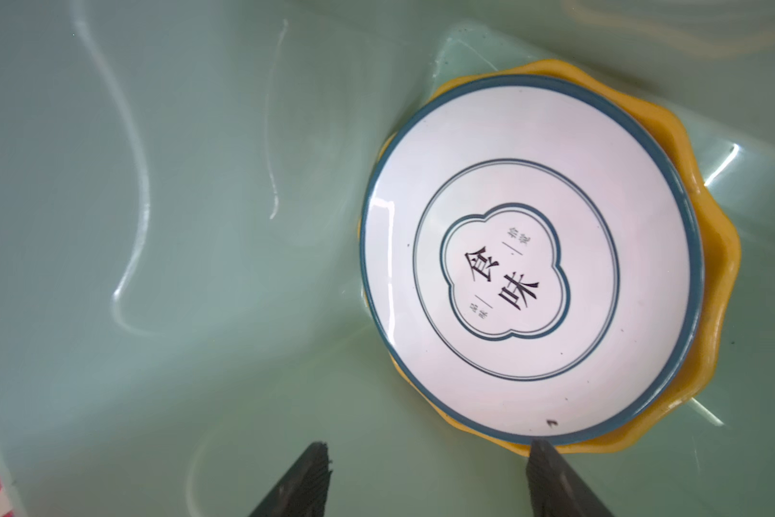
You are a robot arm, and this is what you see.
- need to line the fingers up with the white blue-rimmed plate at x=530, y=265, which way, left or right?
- Right
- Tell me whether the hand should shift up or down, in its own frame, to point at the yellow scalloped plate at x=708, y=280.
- Up
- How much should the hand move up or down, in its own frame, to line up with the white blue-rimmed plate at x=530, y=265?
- Up 0.6 in
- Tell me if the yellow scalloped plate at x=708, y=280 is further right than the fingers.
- Yes
